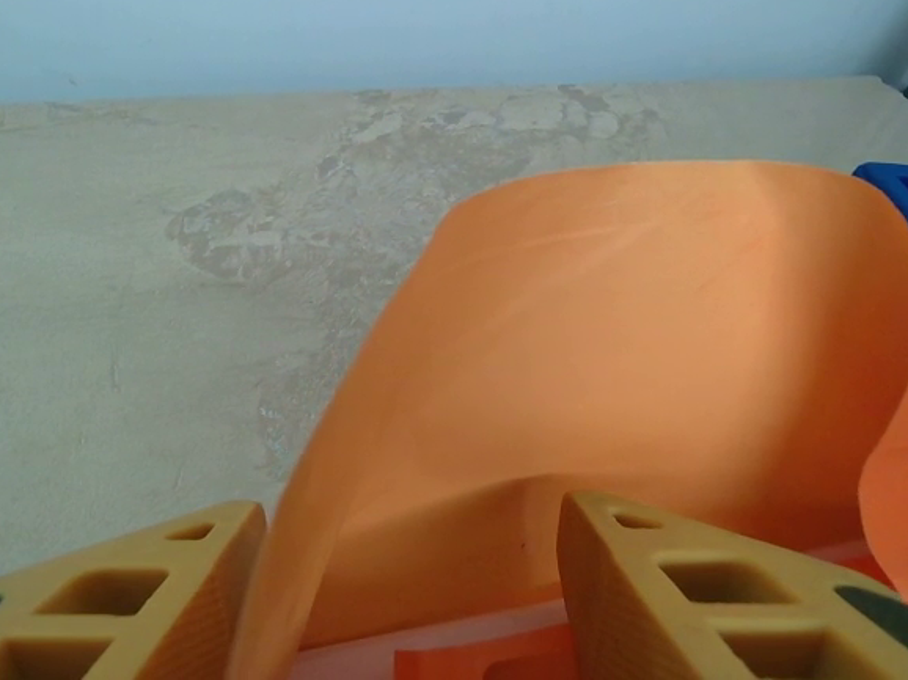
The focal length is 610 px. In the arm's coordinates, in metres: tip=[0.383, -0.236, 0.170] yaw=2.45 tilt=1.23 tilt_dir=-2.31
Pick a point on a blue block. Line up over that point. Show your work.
Blue block: at (893, 178)
Spot straight below the gripper: (397, 561)
Offset right in the image ≈ 0.284 m
Offset up in the image ≈ 0.247 m
Image right, in the arm's axes = (cos(yaw), sin(yaw)) = (cos(2.45), sin(2.45)) = (-0.770, 0.638)
Image up, in the arm's axes = (-sin(yaw), cos(yaw)) = (-0.638, -0.770)
Move = offset right · image right + offset up · image up = 0.284 · (-0.770, 0.638) + 0.247 · (-0.638, -0.770) = (-0.376, -0.009) m
Target = tip + move = (0.383, -0.236) + (-0.376, -0.009) = (0.007, -0.245) m
Distance to move = √((-0.376)² + (-0.009)²) = 0.376 m
Lined up before moving (within 0.02 m)? 0.376 ≥ 0.02, so no
